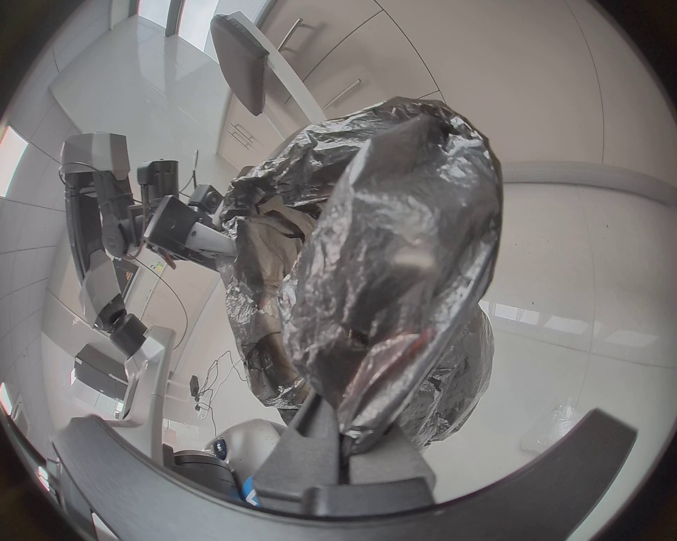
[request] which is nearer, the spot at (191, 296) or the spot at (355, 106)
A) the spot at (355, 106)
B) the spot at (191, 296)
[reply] A
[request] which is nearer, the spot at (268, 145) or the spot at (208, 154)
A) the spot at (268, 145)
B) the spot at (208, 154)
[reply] A
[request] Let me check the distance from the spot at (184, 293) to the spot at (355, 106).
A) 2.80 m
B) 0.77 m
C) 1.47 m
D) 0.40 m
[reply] A
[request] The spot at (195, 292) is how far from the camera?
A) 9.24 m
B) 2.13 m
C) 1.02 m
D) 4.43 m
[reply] B
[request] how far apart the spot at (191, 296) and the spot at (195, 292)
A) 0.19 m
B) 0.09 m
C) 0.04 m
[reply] B
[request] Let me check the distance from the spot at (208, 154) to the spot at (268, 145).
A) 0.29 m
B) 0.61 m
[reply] B
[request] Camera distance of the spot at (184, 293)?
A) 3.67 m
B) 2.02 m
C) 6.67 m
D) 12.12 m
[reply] B
